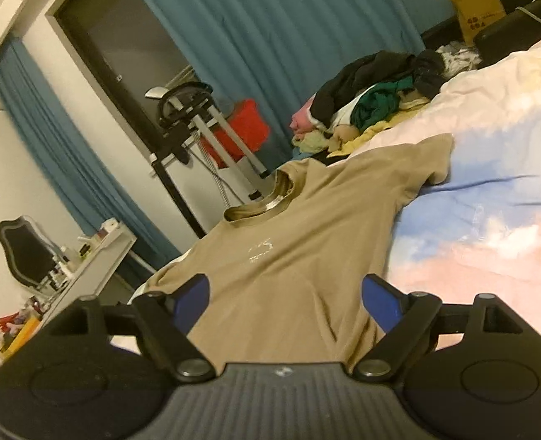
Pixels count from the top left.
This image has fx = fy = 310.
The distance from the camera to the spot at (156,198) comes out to 2.21 meters.
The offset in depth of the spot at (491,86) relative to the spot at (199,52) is -1.02 meters.
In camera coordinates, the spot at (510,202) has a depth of 0.26 meters.
